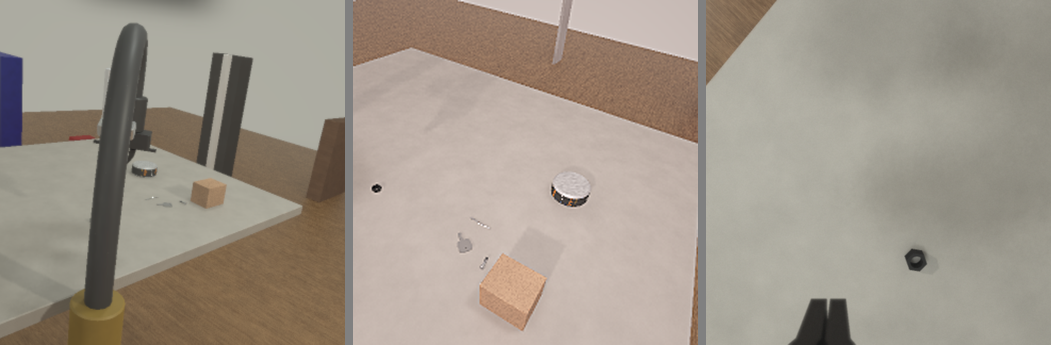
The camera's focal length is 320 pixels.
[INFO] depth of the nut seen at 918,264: 284 millimetres
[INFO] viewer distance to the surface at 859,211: 272 millimetres
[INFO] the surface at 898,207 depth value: 274 millimetres
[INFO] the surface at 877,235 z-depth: 279 millimetres
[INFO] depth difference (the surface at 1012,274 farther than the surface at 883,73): 51 millimetres
